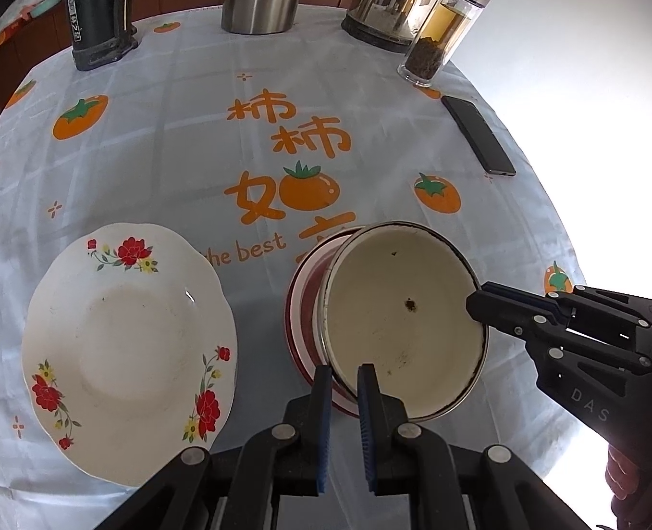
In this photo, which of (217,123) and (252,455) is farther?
(217,123)

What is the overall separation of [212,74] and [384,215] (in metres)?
0.302

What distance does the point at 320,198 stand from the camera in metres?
0.272

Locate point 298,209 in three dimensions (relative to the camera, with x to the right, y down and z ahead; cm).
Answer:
(-2.5, -5.0, 26.2)

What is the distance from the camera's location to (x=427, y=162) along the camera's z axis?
1.090 ft

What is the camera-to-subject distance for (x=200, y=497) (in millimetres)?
51

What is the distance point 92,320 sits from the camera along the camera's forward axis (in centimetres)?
17.0

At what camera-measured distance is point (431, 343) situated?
175mm

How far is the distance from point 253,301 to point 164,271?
0.238ft

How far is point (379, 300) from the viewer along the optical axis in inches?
7.23

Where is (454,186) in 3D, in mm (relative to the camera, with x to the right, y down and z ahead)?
(154, -99, 328)

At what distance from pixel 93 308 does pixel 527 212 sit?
519 millimetres

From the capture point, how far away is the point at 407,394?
0.157 m

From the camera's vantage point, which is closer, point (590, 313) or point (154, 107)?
point (590, 313)

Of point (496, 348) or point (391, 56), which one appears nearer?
point (496, 348)

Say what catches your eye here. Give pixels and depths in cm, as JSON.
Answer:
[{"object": "bowl", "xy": [403, 320], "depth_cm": 18.4}, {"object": "red plate", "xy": [301, 303], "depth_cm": 16.1}, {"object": "floral plate", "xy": [127, 346], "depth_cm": 17.3}]

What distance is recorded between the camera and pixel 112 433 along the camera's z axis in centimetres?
14.3

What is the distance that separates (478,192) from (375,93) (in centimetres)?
19.8
